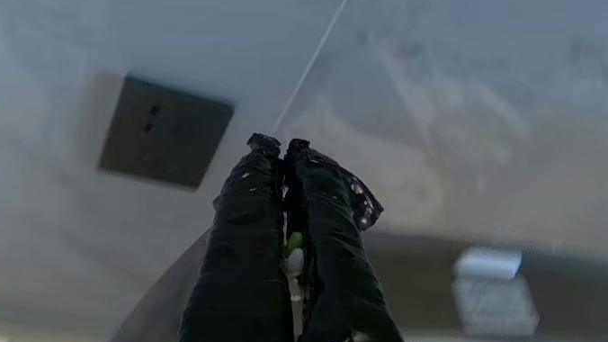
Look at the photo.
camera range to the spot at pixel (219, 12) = 16.2 inches
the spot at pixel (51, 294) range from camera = 21.6 inches
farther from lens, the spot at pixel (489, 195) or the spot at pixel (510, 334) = The spot at pixel (489, 195)
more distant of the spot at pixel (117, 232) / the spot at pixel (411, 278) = The spot at pixel (117, 232)
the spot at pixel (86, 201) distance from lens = 19.1 inches
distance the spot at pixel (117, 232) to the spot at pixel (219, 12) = 8.9 inches
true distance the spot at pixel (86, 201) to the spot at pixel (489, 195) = 14.8 inches
